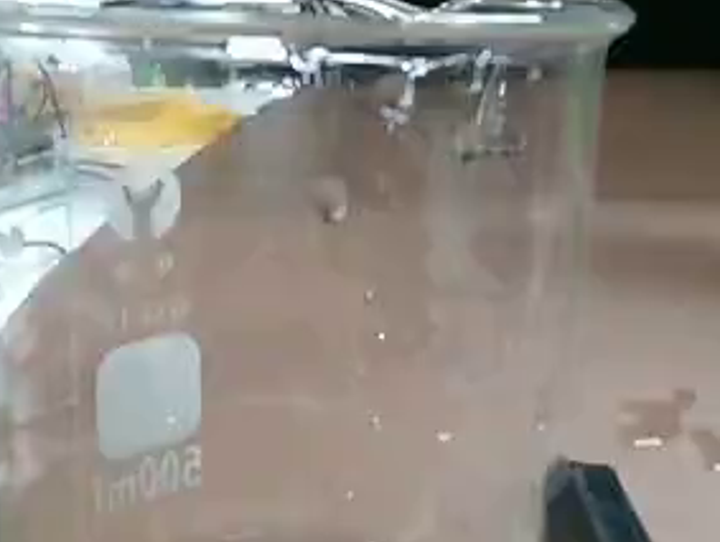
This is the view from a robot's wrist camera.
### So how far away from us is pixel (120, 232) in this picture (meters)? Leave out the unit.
0.133

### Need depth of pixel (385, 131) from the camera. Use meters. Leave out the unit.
0.138

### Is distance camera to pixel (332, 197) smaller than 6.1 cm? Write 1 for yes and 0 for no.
0

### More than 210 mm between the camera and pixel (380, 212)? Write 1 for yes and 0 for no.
0

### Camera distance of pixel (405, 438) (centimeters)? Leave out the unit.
15.8

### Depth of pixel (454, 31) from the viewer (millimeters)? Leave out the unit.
135

